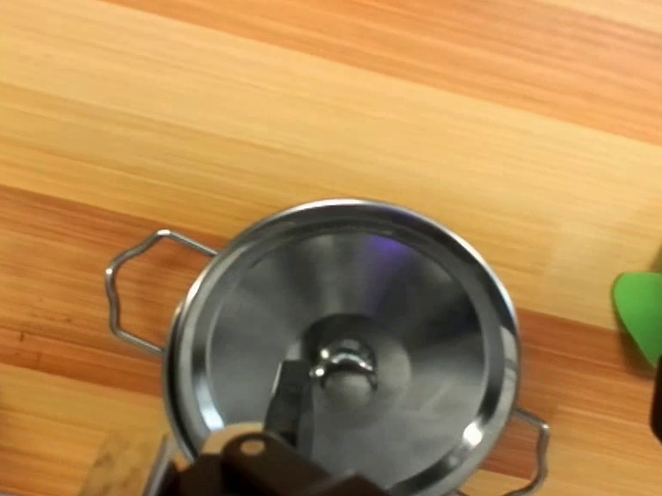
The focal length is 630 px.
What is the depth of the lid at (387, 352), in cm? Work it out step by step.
Real size ~ 10.0 cm
Endpoints: (180, 306), (516, 381)
Apparent size = sqrt((516 - 180)**2 + (381 - 306)**2) = 344 px
Depth = focal length * real size / apparent size = 630 * 10.0 / 344 = 18.3 cm
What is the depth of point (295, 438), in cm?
12.5
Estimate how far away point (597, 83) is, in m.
0.191
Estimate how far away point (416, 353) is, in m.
0.188
